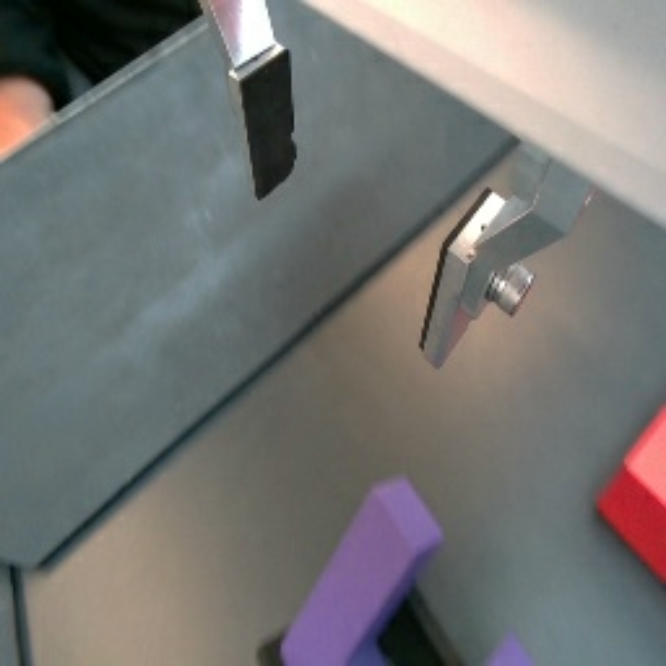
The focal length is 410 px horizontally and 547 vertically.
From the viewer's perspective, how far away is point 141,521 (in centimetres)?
31.2

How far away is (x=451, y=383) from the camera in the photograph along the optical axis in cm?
31.6

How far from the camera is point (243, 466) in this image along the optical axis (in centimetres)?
31.7

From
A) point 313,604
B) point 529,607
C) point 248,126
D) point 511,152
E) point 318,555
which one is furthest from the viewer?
point 511,152

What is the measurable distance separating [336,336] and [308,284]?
43mm

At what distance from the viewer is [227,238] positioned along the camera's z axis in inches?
13.47

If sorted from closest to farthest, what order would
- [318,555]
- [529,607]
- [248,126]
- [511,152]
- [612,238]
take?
[248,126], [529,607], [318,555], [612,238], [511,152]

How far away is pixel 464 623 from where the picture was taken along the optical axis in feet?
0.801

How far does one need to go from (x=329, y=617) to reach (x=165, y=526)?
0.520 ft

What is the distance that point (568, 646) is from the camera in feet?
0.754

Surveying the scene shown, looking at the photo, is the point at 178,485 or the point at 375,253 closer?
the point at 178,485

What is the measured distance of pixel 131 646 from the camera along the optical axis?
273 mm

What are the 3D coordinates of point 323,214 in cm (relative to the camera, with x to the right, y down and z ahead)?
(-0.2, -7.9, 36.4)

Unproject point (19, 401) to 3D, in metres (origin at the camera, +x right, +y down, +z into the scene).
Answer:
(-0.230, 0.039, 0.302)

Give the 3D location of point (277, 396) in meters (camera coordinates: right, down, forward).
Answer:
(-0.041, 0.040, 0.340)

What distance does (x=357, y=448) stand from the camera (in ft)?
1.005

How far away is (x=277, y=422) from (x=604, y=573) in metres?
0.231

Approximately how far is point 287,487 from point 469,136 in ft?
1.011

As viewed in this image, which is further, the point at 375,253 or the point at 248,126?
the point at 375,253

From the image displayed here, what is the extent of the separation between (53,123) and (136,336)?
0.137m

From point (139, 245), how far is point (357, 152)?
0.199 metres

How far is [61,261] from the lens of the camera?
0.310 metres

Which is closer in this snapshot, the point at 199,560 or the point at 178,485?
the point at 199,560
